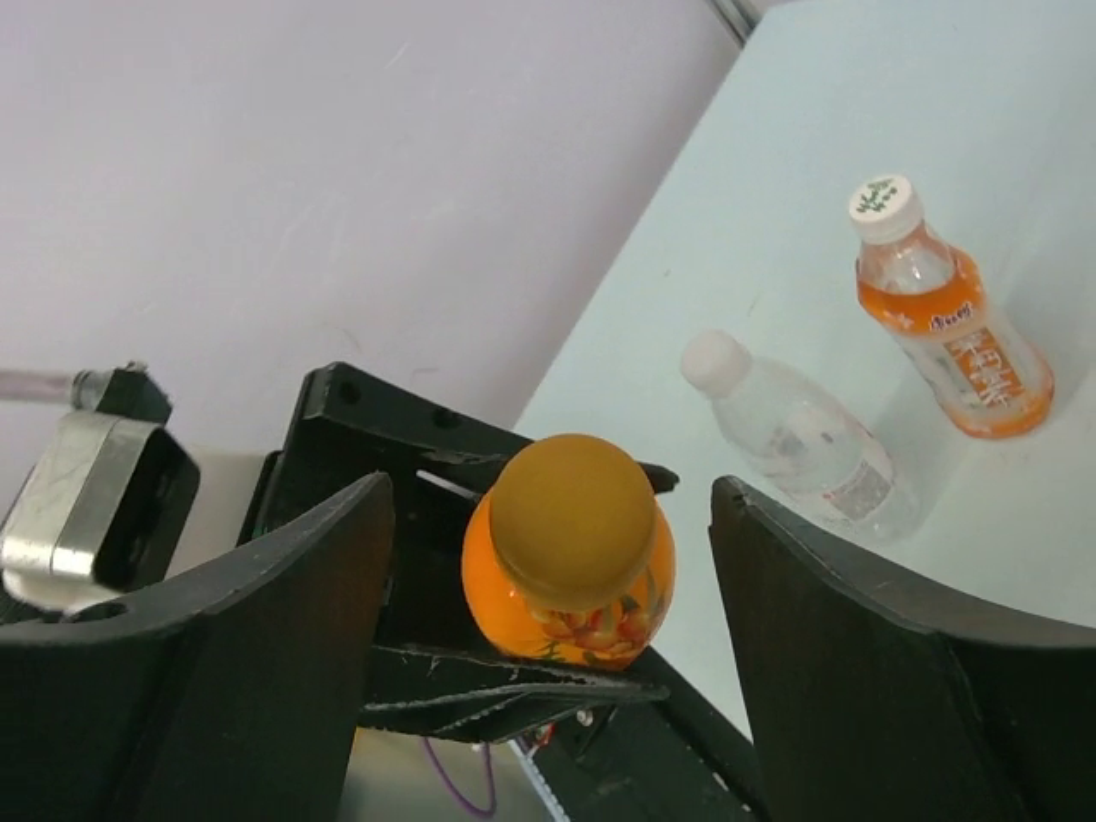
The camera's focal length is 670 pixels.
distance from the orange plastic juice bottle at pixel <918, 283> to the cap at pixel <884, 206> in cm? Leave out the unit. 4.4
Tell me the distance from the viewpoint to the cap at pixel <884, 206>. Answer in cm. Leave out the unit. 30.8
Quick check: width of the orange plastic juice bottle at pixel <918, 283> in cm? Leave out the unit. 5.1
